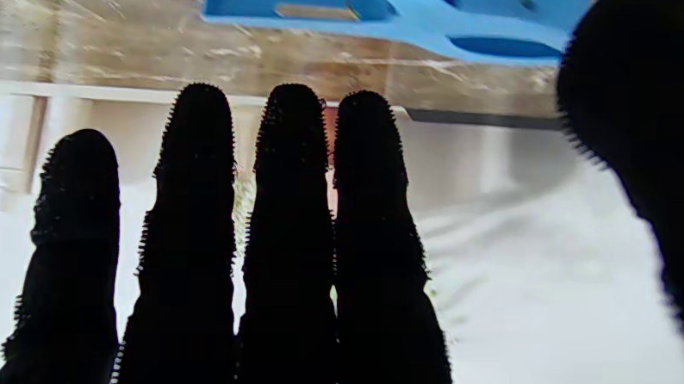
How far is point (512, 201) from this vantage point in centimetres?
58.6

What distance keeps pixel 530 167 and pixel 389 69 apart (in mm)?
303

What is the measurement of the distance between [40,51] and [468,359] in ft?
1.812

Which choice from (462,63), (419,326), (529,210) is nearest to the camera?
(419,326)

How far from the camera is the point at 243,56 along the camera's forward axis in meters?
0.335

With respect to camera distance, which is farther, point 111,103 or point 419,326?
point 111,103

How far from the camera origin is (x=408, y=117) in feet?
1.942

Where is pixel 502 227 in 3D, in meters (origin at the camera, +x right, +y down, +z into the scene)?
(0.186, 0.039, 0.587)

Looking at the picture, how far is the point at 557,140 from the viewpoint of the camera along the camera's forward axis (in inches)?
22.80

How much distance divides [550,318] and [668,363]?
12.0 cm

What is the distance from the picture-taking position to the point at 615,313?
1.887 feet

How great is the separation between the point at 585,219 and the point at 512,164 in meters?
0.099

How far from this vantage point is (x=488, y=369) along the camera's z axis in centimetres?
58.3

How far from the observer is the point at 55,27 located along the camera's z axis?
0.300 m

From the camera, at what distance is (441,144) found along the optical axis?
23.27 inches

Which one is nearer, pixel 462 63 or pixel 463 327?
pixel 462 63

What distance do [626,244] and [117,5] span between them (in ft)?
1.880

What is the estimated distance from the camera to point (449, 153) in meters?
0.590

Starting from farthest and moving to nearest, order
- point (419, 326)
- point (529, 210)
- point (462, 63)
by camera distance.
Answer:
point (529, 210) > point (462, 63) > point (419, 326)

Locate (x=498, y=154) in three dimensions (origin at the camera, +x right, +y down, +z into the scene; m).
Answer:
(0.183, -0.047, 0.585)

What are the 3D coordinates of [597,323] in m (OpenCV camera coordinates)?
(0.280, 0.143, 0.577)

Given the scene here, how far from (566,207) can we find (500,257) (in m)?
0.094

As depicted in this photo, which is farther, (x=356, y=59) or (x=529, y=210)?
(x=529, y=210)
